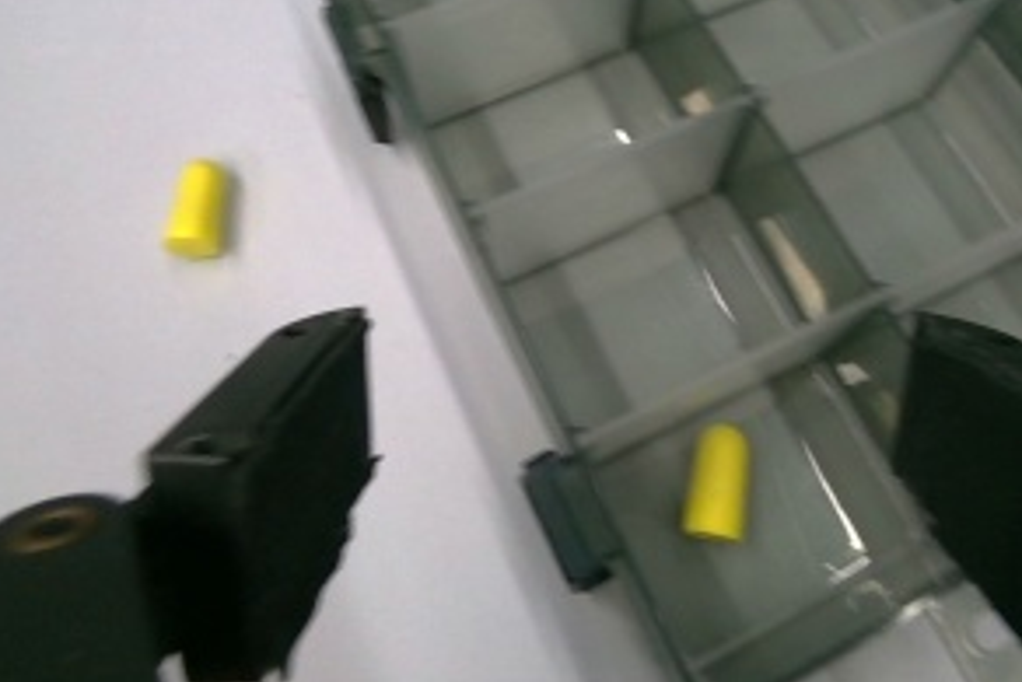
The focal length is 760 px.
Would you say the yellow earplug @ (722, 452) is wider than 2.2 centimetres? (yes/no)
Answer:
no
